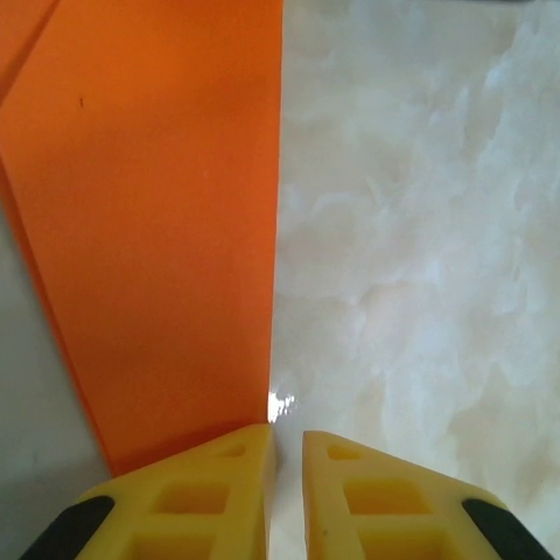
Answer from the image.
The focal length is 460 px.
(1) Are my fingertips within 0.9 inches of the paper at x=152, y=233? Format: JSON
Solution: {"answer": false}
